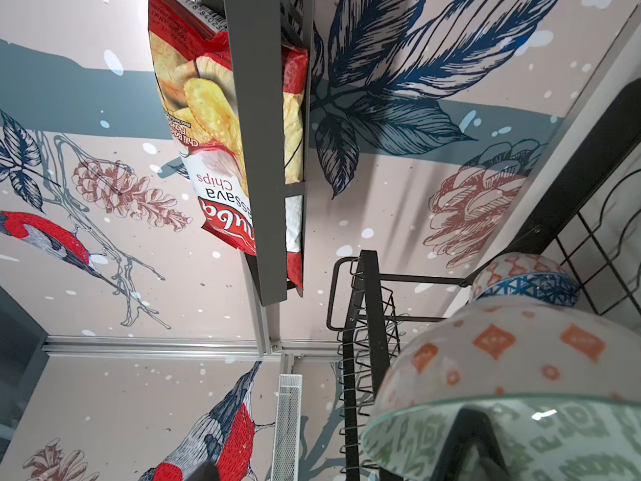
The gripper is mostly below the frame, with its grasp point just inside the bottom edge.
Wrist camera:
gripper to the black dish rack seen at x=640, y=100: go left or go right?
right

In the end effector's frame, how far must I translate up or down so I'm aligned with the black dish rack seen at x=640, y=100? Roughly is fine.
up: 10cm

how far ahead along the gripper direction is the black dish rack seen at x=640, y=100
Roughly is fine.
around 24cm

